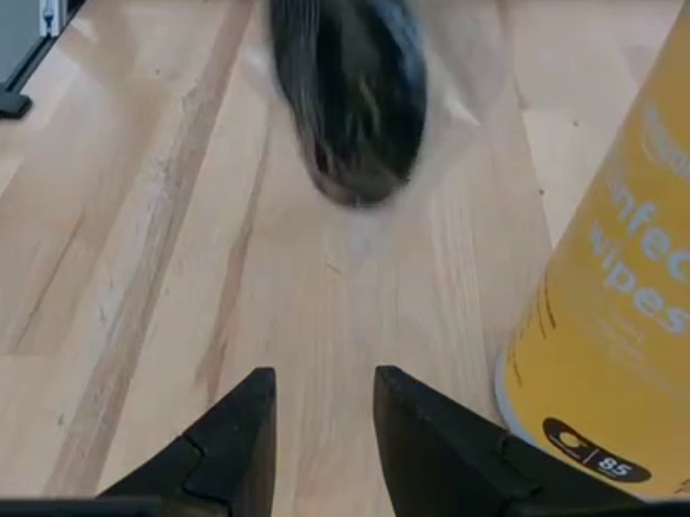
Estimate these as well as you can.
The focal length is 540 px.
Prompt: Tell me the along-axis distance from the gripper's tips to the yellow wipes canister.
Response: approx. 58 millimetres

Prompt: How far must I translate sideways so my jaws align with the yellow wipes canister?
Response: 112 millimetres right

